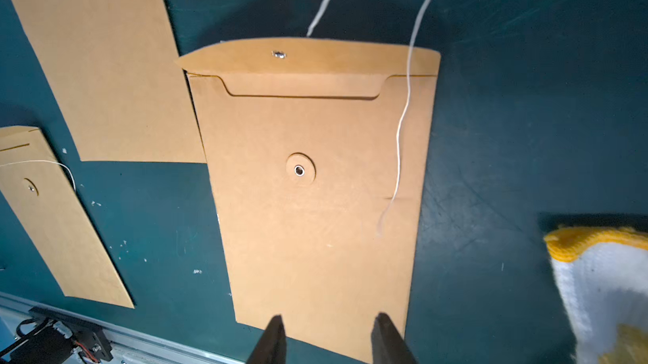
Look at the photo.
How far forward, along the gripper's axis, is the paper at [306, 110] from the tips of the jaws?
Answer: Around 0.117 meters forward.
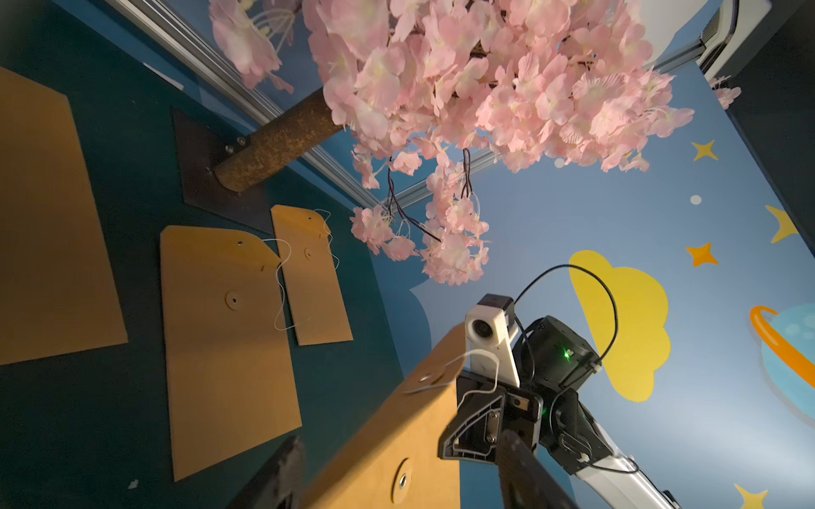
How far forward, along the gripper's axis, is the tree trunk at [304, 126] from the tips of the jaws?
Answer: Around 0.339 meters forward.
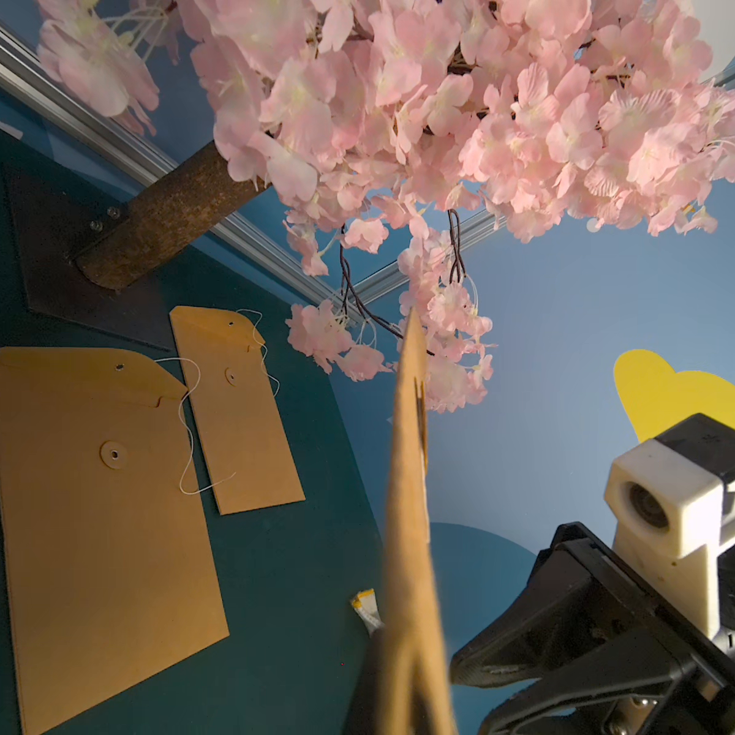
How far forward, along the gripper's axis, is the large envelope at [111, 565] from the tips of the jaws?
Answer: Around 0.165 meters forward.
